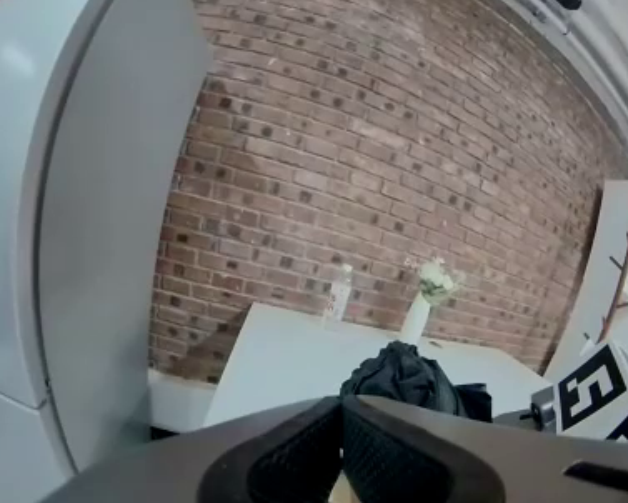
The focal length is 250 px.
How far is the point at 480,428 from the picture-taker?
61 millimetres

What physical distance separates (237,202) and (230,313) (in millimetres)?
389

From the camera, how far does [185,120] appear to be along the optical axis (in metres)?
0.68

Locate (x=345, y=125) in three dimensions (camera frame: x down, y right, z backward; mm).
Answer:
(-437, 104, -823)

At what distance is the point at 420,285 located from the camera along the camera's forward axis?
801 mm

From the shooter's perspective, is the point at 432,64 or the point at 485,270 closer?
the point at 432,64

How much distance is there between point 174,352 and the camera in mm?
854

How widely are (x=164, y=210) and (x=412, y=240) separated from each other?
0.86 m

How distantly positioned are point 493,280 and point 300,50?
123.4cm

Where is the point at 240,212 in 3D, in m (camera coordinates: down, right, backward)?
(-0.131, -0.242, -0.822)

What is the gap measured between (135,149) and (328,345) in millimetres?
690

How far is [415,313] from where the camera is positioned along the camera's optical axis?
2.614 ft

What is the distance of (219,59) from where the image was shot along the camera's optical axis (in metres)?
0.74

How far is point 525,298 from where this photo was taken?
1.04 metres

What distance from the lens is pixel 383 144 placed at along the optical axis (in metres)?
0.85

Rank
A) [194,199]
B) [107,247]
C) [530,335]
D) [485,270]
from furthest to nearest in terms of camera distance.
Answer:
[530,335]
[485,270]
[194,199]
[107,247]

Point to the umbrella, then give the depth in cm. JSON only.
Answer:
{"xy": [405, 378], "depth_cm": 13.9}

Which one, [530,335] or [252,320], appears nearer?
[252,320]
